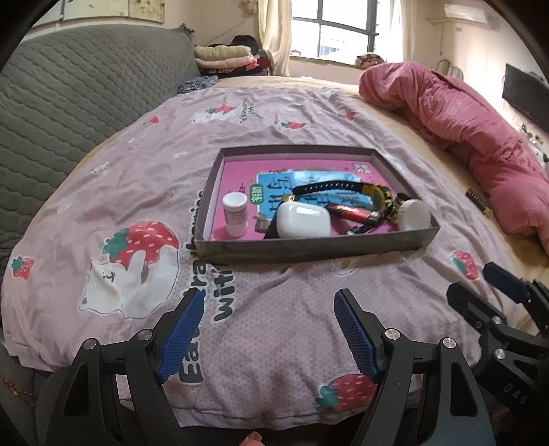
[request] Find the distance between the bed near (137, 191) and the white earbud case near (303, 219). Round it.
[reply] 28 centimeters
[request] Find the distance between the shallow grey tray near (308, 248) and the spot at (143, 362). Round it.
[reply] 18 centimeters
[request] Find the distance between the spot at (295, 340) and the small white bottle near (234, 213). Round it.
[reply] 14 centimeters
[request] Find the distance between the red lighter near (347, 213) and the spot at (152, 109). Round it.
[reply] 108 centimeters
